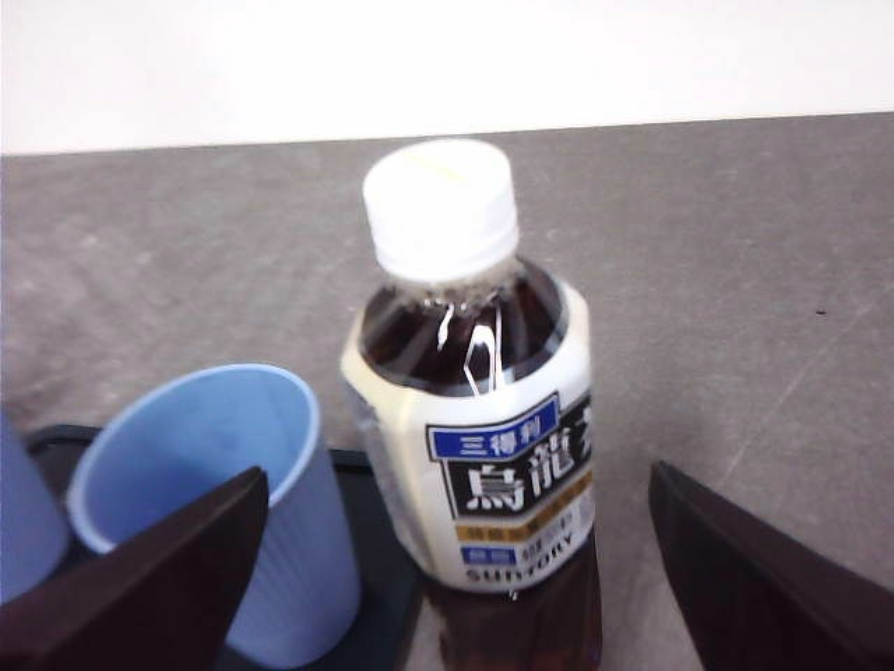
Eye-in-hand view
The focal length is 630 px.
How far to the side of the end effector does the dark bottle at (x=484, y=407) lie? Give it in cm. 0.5 centimeters right.
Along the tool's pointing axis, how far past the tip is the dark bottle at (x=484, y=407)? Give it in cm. 1.4 centimeters.
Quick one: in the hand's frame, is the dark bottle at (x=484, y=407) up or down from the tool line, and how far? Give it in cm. 1.0 centimeters up.
